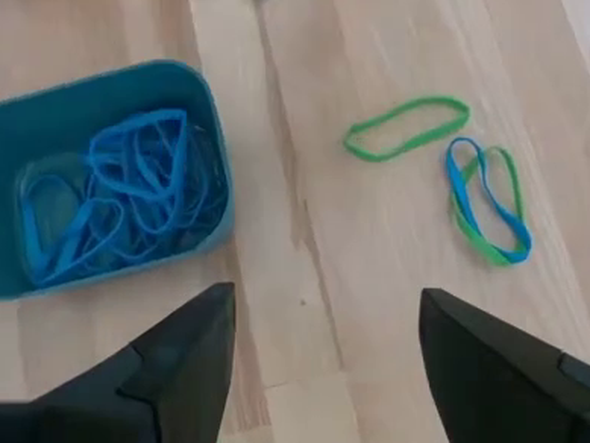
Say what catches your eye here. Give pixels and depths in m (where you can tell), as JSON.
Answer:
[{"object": "blue basket", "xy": [79, 172], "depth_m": 0.306}, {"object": "green band", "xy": [405, 126]}]

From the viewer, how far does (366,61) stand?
313mm

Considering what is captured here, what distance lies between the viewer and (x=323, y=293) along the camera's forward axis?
0.941 ft

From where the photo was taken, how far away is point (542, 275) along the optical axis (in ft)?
0.924

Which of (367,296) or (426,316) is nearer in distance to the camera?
(426,316)

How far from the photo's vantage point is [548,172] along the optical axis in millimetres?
293

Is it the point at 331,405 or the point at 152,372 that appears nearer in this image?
the point at 152,372

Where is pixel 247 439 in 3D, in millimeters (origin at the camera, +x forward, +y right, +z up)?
(273, -26, -122)

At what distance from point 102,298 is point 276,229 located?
11.3 centimetres

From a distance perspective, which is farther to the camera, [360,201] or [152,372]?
[360,201]

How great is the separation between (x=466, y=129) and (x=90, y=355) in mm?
264

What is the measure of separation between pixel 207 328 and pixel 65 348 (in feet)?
0.816

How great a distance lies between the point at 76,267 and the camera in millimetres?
279

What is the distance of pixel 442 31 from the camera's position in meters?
0.314

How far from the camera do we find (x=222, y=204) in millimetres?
291

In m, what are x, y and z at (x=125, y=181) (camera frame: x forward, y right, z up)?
(0.281, -0.098, 0.023)

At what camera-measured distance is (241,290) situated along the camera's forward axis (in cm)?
29.0

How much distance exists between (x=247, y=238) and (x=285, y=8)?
156 mm
